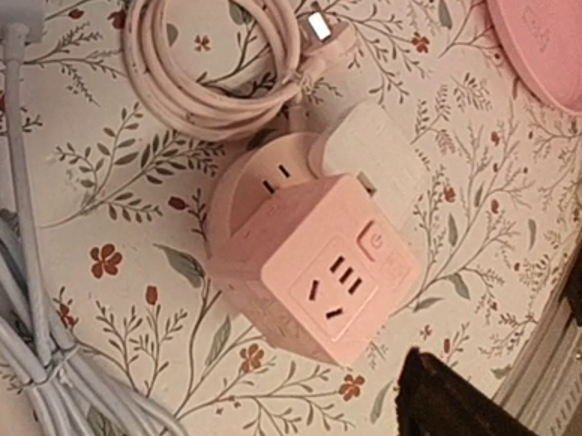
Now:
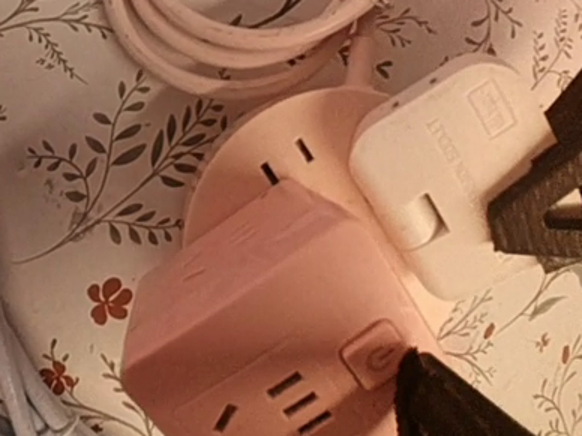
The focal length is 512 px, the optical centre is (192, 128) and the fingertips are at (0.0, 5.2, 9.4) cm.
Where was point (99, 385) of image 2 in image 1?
[93, 325]
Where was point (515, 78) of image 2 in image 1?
[401, 130]
